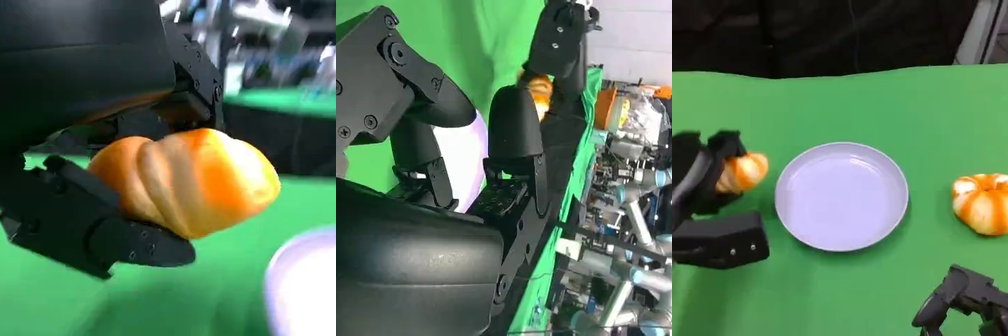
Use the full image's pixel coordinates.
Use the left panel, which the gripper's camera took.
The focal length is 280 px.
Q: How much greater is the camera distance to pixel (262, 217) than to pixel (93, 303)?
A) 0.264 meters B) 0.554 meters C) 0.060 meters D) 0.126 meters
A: D)
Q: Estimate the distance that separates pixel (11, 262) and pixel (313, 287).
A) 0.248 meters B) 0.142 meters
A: A)
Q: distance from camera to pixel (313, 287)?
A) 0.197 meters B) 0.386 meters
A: A)
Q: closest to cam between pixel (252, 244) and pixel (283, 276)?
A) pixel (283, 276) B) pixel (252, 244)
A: A)
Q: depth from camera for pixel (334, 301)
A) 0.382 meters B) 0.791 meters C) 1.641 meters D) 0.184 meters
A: D)
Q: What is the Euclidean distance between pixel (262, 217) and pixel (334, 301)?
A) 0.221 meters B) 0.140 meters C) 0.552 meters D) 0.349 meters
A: B)
